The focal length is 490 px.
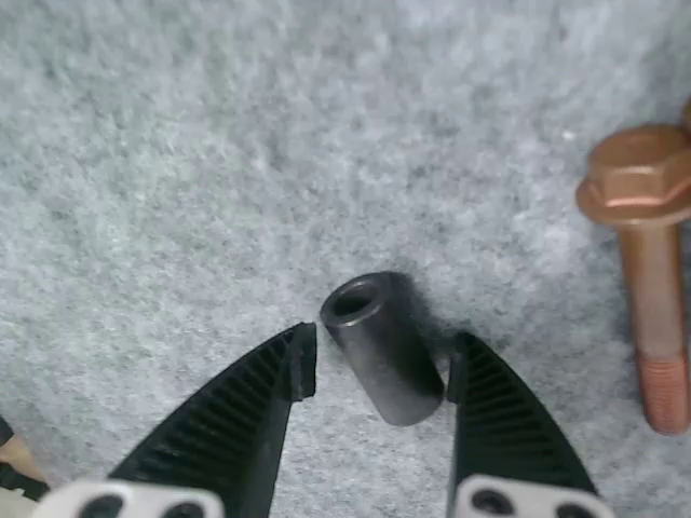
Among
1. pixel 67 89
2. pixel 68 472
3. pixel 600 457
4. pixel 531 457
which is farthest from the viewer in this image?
pixel 68 472

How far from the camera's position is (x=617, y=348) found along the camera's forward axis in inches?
4.52

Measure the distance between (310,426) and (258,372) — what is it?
0.05 metres

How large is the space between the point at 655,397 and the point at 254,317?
0.324ft

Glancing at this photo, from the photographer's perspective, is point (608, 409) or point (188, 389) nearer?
point (608, 409)

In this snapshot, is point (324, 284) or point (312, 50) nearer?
point (312, 50)

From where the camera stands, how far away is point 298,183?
0.355 ft

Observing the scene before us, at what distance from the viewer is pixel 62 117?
11.0cm

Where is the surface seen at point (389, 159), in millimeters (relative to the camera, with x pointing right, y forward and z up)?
(7, 101, 21)

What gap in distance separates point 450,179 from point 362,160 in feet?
0.06

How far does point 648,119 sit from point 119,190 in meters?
0.11

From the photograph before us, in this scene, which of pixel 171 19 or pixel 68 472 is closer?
pixel 171 19

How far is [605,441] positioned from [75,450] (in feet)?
0.60

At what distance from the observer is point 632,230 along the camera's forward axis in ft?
0.28

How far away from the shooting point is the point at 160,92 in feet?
0.34

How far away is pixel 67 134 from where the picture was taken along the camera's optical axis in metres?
0.11

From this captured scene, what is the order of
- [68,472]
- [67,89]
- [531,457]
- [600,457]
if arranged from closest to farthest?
[531,457], [67,89], [600,457], [68,472]

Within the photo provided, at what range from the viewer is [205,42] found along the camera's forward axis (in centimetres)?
9.6

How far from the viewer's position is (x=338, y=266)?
0.12 m

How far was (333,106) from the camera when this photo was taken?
9.8 centimetres

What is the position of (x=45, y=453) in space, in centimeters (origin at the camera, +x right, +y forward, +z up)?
(-12.2, 19.1, -7.6)

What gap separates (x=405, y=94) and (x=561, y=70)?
28 mm

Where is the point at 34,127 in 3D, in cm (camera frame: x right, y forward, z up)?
(-7.5, 11.3, 3.1)
